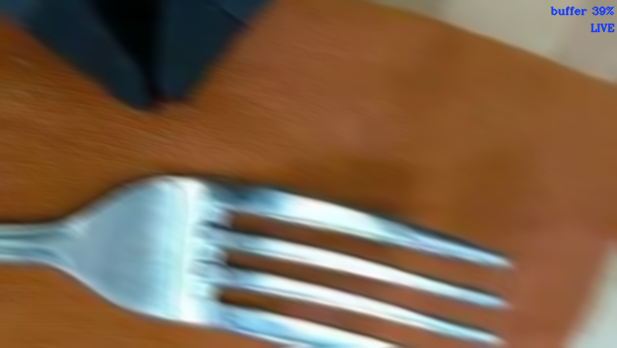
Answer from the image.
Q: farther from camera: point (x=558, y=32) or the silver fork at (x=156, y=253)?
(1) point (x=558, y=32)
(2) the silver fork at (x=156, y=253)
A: 1
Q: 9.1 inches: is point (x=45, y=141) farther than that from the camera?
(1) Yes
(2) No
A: 2
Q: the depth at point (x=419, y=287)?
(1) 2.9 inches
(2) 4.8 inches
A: 2
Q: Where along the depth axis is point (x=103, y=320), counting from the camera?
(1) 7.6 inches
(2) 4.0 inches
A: 2
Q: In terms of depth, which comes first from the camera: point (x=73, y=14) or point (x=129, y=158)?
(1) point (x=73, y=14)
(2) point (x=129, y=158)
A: 1
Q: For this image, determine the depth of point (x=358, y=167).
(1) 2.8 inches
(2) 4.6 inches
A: 2
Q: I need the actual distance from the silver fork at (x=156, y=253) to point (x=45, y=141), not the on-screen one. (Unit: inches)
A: 1.0 inches
